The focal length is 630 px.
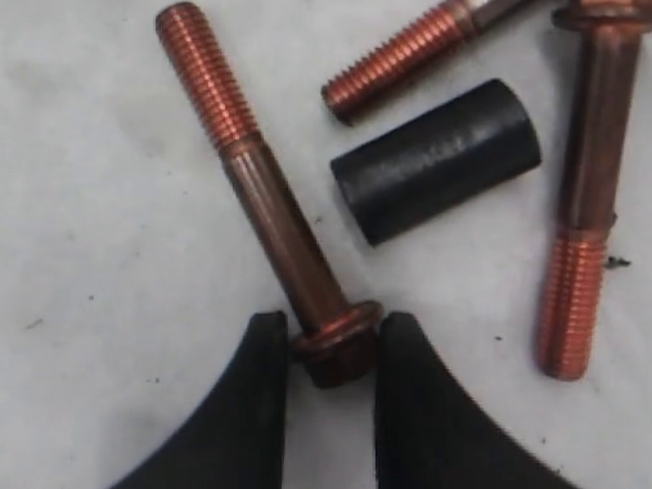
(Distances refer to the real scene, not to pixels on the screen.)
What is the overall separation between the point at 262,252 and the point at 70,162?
1.63 inches

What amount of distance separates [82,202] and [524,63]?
0.09 metres

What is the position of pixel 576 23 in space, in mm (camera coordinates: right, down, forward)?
(44, -39, 110)

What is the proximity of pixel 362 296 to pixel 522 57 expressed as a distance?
5.7 centimetres

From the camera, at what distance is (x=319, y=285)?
117 millimetres

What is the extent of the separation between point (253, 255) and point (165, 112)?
3.3 cm

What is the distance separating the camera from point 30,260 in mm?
125

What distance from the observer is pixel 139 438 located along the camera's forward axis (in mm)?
133

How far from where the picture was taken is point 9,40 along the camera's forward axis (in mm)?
118

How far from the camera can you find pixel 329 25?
0.12 metres

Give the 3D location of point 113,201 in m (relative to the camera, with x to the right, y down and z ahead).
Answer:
(-0.042, -0.009, 0.124)

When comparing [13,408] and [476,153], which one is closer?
[476,153]

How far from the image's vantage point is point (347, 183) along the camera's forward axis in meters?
0.11

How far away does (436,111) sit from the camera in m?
0.11

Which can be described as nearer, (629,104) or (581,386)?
(629,104)

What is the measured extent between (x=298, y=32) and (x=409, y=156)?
1.33 inches

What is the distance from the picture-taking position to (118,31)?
118 mm

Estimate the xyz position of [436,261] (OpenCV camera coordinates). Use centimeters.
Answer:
(2.2, 0.3, 12.8)

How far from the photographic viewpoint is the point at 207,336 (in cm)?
13.0

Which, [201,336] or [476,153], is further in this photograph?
[201,336]

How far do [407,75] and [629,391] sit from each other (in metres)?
0.08
